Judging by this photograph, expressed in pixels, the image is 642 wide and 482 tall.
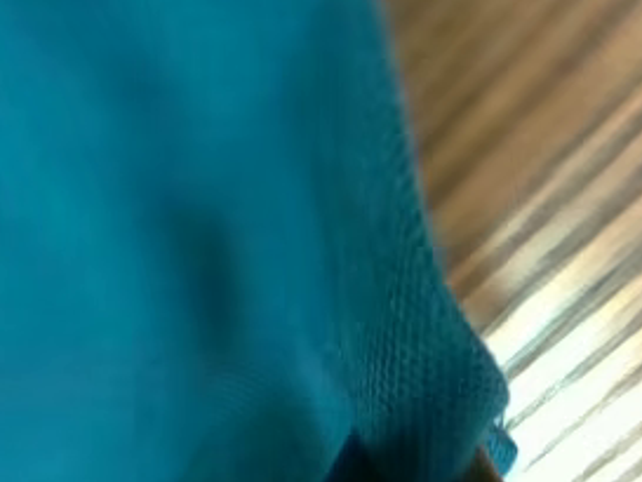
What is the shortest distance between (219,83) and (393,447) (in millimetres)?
50

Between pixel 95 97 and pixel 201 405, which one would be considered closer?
pixel 95 97

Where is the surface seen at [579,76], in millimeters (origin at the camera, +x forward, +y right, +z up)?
(90, 32, 20)

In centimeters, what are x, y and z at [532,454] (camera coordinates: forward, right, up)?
(12.2, 3.4, -3.4)

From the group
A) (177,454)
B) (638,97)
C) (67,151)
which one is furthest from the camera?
(177,454)

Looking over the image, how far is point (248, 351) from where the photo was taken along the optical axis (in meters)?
0.12

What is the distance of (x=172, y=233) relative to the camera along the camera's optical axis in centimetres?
11.4

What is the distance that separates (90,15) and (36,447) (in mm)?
78

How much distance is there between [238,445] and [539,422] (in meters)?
0.05

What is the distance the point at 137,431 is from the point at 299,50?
0.236 feet

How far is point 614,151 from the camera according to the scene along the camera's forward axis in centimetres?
9.4

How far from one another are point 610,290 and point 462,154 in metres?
0.03

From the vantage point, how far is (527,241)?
103 mm

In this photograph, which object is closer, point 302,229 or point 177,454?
point 302,229

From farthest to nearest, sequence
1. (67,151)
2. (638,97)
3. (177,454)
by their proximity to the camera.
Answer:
1. (177,454)
2. (67,151)
3. (638,97)

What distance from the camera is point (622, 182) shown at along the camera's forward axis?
0.10 metres

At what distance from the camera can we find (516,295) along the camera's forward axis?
0.11m

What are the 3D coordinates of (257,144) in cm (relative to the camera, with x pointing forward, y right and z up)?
(10.3, -0.8, 1.3)

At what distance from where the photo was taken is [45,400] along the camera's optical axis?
0.440 ft

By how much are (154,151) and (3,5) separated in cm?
2.6

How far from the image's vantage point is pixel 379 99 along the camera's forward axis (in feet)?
0.32

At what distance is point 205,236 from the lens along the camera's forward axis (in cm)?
11.2
